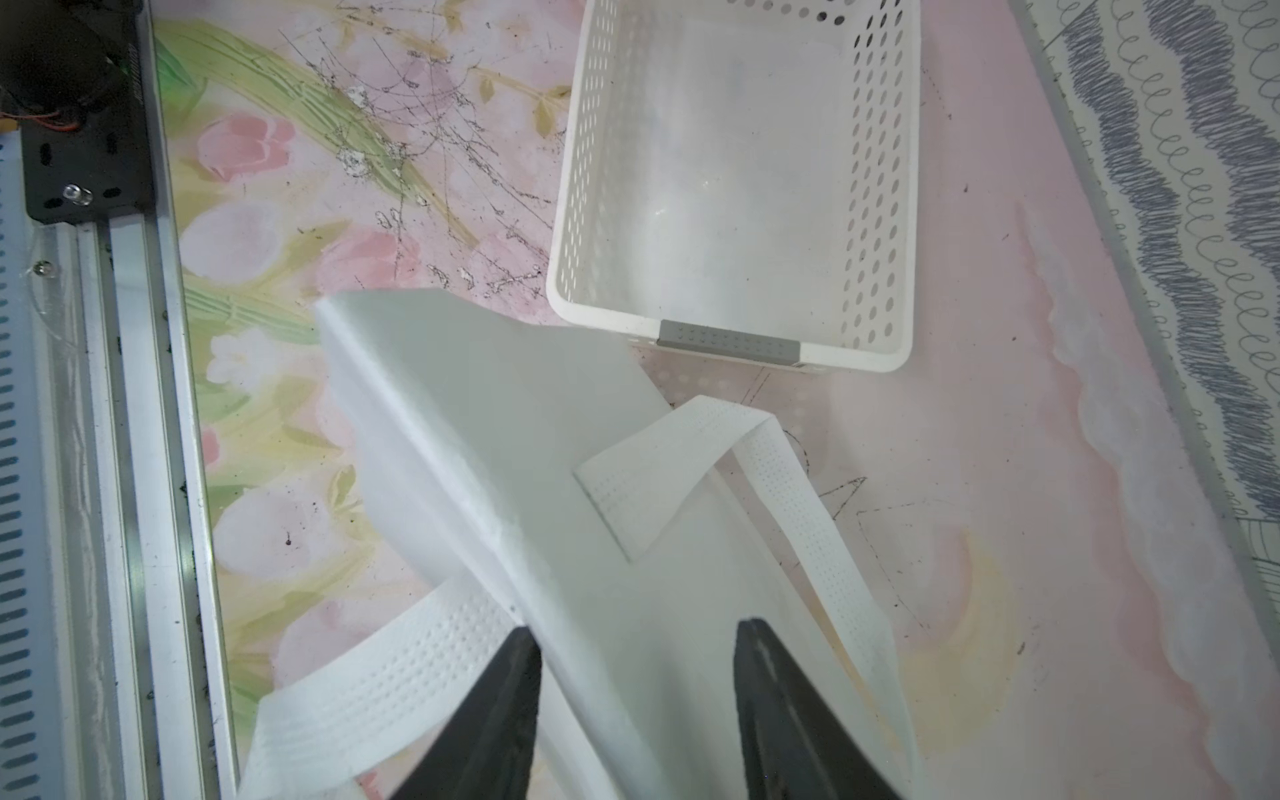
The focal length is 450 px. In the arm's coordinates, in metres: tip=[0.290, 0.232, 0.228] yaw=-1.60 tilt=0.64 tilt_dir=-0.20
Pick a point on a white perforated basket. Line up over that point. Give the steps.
White perforated basket: at (735, 343)
Where the gripper would land: (636, 646)
Gap right in the picture ≈ 0.072 m
Gap up in the picture ≈ 0.101 m
Picture right, in the arm's axes = (cos(yaw), sin(yaw)) = (cos(-1.60), sin(-1.60)) = (-0.029, -1.000)
Picture up, in the arm's axes = (-sin(yaw), cos(yaw)) = (1.000, -0.029)
Move = gap right × picture right + gap up × picture up = 0.072 × (-0.029, -1.000) + 0.101 × (1.000, -0.029) = (0.099, -0.075) m
Target = tip + move = (0.290, 0.232) + (0.099, -0.075) = (0.389, 0.157) m
Distance to move = √(0.099² + (-0.075)²) = 0.124 m
Already lined up (within 0.02 m)? 0.124 ≥ 0.02, so no
